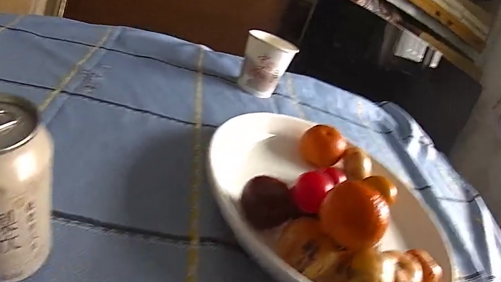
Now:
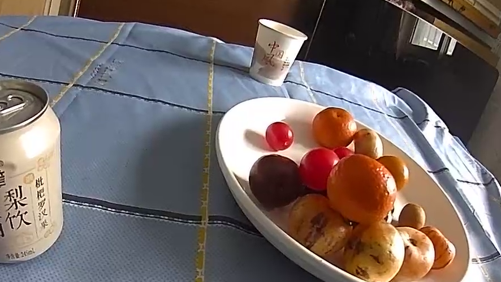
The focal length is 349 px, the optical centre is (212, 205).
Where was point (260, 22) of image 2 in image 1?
[251, 33]
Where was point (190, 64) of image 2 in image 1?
[178, 72]
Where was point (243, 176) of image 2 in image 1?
[235, 197]
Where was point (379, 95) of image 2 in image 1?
[365, 109]
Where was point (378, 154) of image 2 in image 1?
[365, 174]
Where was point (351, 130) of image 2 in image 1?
[340, 149]
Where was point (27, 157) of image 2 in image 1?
[18, 180]
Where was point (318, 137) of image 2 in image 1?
[306, 155]
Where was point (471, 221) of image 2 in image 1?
[454, 239]
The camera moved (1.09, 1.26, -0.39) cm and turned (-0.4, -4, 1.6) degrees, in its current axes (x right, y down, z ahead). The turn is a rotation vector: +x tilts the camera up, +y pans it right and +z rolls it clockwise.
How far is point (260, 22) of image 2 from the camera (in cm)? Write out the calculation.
Same point in image 1: (251, 33)
Lens distortion: too large to triangulate
Depth by eye ≈ 43.6 cm
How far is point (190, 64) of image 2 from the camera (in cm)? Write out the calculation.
Same point in image 1: (178, 72)
Lens distortion: too large to triangulate
Depth by eye ≈ 46.7 cm
